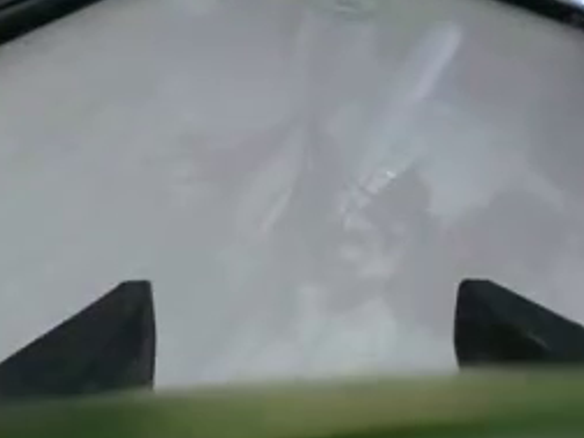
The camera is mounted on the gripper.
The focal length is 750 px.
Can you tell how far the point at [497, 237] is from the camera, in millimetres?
413 mm
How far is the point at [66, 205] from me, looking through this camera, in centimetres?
35.9 cm
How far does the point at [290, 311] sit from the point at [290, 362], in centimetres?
2.9 cm
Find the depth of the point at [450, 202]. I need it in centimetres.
43.0 cm
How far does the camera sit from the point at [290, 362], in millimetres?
313 mm
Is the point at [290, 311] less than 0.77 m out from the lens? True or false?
true
